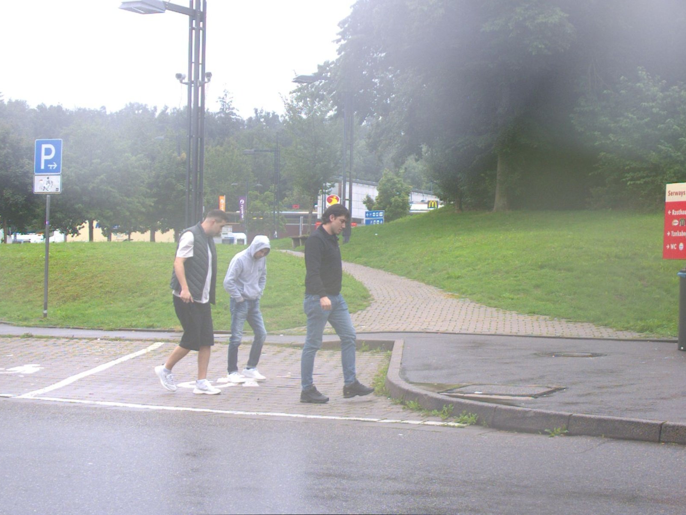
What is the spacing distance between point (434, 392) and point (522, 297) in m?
12.8

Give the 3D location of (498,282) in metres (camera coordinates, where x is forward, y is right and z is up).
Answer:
(28.04, 2.96, -0.47)

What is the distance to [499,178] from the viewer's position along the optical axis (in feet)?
166

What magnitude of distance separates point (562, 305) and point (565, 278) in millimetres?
4469

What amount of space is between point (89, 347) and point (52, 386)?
481 centimetres

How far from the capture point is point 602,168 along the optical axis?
48065mm

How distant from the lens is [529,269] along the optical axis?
29.2m

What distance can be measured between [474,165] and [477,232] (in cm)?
980

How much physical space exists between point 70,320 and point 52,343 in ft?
11.0

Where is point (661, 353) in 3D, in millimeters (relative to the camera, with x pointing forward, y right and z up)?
(17463, 3765, -1124)

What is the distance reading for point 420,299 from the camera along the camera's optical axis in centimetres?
2605

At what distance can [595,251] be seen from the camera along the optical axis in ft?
99.9

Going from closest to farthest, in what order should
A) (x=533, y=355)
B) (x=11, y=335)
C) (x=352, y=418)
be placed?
(x=352, y=418)
(x=533, y=355)
(x=11, y=335)

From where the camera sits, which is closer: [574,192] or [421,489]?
[421,489]

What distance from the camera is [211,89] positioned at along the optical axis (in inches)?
915

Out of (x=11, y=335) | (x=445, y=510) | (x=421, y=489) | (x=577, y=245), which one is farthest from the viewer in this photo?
(x=577, y=245)

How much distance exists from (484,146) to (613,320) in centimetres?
2874

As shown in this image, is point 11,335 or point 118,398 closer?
point 118,398

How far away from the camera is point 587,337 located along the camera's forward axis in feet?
63.7

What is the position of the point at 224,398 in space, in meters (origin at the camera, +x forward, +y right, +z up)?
(14.57, -1.18, -1.39)

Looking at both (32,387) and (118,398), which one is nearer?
(118,398)

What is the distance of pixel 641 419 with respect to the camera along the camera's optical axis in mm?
11392

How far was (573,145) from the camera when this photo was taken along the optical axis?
49014 millimetres
